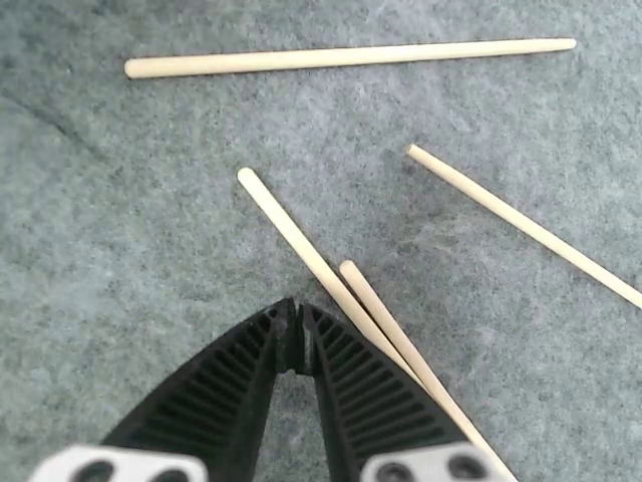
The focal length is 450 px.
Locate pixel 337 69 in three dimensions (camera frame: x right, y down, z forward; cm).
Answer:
(0.2, -6.5, 17.2)

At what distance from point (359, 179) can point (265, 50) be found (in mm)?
57

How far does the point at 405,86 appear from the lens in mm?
182

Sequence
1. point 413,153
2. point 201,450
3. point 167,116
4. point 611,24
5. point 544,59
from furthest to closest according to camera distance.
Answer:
1. point 611,24
2. point 544,59
3. point 413,153
4. point 167,116
5. point 201,450

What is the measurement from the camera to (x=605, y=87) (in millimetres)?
223

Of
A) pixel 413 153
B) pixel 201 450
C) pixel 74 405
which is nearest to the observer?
pixel 201 450

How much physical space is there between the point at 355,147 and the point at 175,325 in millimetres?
89

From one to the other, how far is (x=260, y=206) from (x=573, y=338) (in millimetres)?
142

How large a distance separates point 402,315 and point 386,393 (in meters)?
0.071

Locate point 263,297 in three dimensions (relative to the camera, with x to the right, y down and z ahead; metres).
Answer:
(-0.022, 0.018, 0.148)

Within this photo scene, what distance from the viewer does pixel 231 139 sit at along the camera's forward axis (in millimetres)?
153

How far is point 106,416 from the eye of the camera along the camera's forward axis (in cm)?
12.8

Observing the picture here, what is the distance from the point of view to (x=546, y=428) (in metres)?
0.180

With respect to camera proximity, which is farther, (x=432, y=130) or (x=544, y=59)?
(x=544, y=59)

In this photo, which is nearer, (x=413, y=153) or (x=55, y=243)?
(x=55, y=243)

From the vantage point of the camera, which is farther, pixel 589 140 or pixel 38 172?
pixel 589 140

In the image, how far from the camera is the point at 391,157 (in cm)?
17.5

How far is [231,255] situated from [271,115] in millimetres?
52

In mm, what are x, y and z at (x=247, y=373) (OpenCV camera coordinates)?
(-19, 30, 102)

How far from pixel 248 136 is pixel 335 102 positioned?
3.7 cm

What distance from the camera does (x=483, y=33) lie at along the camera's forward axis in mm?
199

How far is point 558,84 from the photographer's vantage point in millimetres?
211

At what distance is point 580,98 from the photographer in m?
0.215
